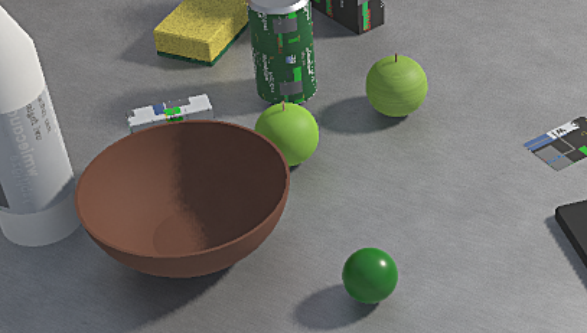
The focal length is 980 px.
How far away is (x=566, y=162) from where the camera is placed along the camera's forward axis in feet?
3.231

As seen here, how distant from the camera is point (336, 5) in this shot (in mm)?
1206

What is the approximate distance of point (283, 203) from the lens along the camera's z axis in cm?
87.0

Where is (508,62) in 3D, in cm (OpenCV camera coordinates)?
(24.9, -12.2, 113.2)

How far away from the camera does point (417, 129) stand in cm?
104.6

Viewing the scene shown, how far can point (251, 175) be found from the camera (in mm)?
960

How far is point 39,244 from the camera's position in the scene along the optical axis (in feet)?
3.105

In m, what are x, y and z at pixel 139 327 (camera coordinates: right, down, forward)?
(-0.132, 0.139, 0.857)

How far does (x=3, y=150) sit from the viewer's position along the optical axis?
2.876 ft

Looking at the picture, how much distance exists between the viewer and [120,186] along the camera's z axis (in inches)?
37.54

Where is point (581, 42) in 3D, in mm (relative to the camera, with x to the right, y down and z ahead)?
(344, -150, 1156)

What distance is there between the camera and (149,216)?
95.7cm
